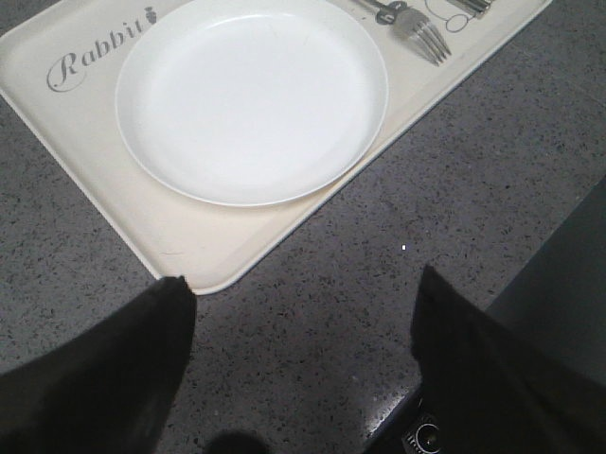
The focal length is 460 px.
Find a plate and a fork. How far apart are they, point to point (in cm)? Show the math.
Plate: at (251, 101), depth ≈ 33.5 cm
Fork: at (415, 27), depth ≈ 36.2 cm
Offset across the image ≈ 13.9 cm
Depth offset = 36.2 - 33.5 = 2.7 cm
Distance = √(offset across the image² + depth offset²) = √(13.9² + 2.7²) = 14.2 cm
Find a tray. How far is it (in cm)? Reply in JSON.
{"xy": [62, 59], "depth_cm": 35.8}
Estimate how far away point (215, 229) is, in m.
0.294
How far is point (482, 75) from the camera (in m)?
0.344
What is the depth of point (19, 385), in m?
0.067
